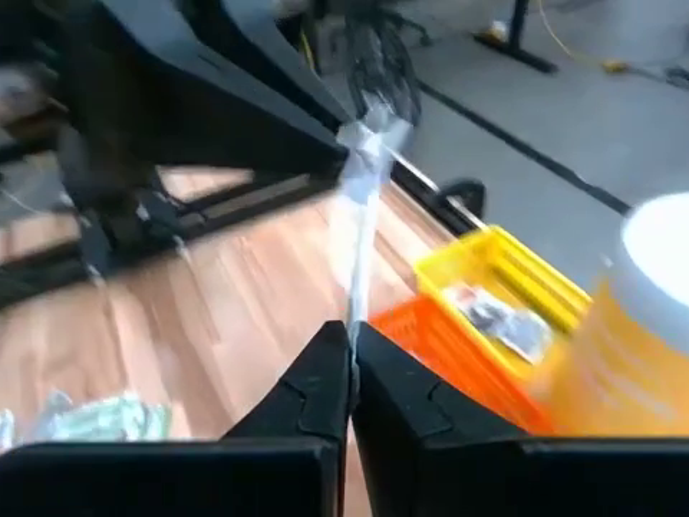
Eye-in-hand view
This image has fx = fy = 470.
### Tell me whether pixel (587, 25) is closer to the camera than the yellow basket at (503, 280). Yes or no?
No

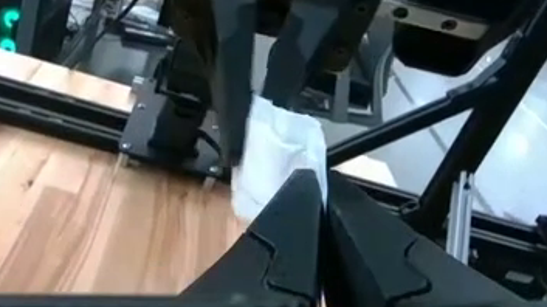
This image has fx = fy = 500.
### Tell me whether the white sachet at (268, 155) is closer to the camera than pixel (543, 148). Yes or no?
Yes

